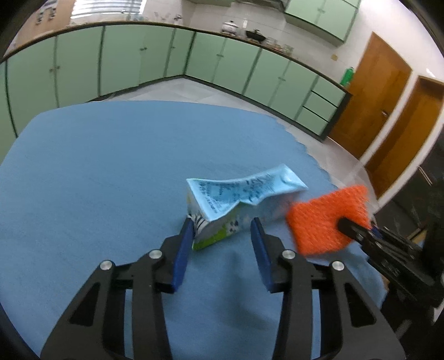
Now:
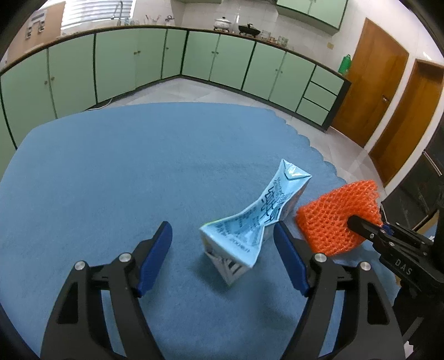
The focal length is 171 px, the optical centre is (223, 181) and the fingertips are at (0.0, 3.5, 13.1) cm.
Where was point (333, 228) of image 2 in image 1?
[321, 229]
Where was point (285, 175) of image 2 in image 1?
[280, 177]
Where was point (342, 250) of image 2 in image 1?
[330, 250]
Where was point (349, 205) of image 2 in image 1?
[339, 208]
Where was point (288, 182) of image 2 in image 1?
[282, 184]
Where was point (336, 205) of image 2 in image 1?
[326, 208]
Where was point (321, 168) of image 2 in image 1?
[316, 174]
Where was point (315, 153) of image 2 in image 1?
[311, 160]
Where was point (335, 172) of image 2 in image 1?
[329, 179]
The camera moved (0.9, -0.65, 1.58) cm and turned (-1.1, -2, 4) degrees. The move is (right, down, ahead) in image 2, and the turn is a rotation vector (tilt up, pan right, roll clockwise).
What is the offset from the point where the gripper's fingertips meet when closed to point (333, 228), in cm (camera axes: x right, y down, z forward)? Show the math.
Same point in image 1: (321, 229)
Lens distortion: too large to triangulate
Depth ≈ 14.6 cm
Right of the camera ≈ 11.4 cm
Down from the camera ≈ 4.9 cm
Offset = (right, down, depth) − fingertips = (11.4, 4.9, 14.6) − (0.0, 3.5, 13.1) = (11.4, 1.4, 1.5) cm
Would closing now pinch that exact spot? no
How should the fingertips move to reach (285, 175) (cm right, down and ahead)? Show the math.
Same point in image 1: (280, 177)
Lens distortion: small
Corrected for the turn = (280, 177) rotated by (1.1, 2, -4) degrees = (286, 169)
Shift in y = 169 − 175 = -6 px, too small to triangulate
Depth ≈ 14.5 cm
Right of the camera ≈ 5.5 cm
Down from the camera ≈ -0.6 cm
Offset = (right, down, depth) − fingertips = (5.5, -0.6, 14.5) − (0.0, 3.5, 13.1) = (5.5, -4.1, 1.4) cm
Would closing now pinch that exact spot? no
